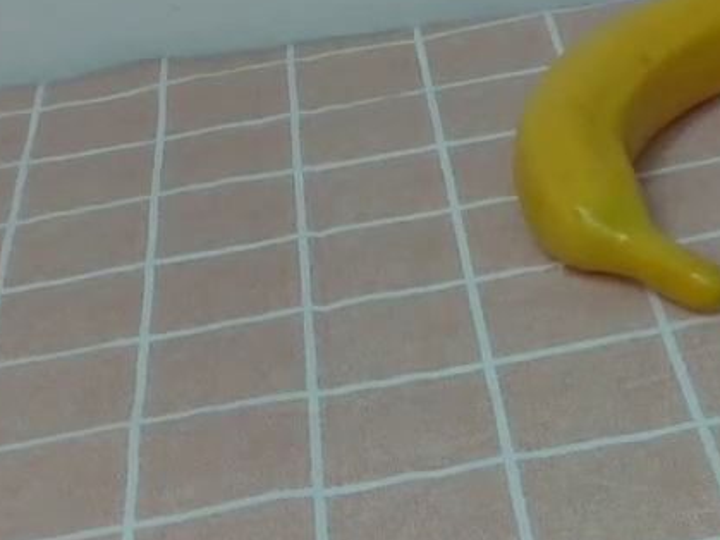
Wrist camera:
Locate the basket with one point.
No basket in view, so I can't say.
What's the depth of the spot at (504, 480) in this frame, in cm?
Around 34.3 cm.
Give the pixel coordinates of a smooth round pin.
I can't tell, because I don't see any smooth round pin.
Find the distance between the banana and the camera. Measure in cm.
Around 44.2 cm.
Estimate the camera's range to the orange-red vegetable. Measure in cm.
I can't tell, because I don't see any orange-red vegetable.
